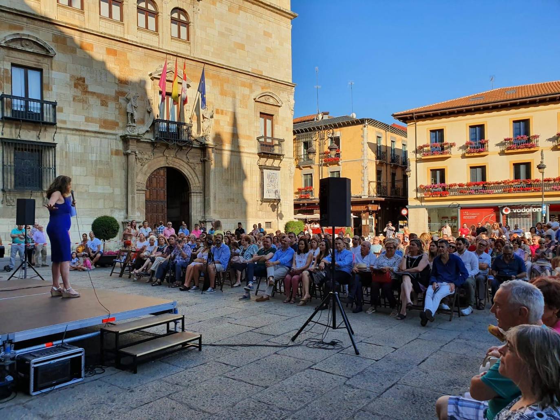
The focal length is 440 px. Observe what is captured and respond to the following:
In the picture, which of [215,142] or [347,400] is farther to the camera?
[215,142]

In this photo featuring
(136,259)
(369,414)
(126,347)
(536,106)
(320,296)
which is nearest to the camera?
(369,414)

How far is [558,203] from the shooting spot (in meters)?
27.1

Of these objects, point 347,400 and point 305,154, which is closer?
point 347,400

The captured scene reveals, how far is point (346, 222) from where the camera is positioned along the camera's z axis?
234 inches

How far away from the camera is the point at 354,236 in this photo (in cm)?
1015

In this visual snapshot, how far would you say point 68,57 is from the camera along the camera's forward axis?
16.9m

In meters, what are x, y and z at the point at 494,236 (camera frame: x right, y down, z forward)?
(6.62, 0.83, 13.52)

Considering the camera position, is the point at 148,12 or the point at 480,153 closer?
the point at 148,12

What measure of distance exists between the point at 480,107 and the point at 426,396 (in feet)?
95.9

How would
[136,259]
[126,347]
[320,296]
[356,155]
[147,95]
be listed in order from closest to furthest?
[126,347] → [320,296] → [136,259] → [147,95] → [356,155]

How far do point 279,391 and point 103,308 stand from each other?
251cm

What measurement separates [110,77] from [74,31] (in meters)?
2.02

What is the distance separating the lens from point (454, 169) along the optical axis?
99.7 feet

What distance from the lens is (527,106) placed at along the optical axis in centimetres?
2825

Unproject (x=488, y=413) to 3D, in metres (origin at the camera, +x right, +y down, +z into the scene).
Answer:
(1.11, 1.09, 2.35)

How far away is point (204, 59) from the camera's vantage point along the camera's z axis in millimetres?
20859

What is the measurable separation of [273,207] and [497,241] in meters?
15.5

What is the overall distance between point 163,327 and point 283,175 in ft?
60.1

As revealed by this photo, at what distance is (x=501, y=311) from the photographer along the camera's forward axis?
2.88 meters

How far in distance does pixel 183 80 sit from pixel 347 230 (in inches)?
447

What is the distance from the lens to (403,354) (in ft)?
16.9

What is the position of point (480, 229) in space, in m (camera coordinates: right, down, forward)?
(7.96, 0.78, 17.42)
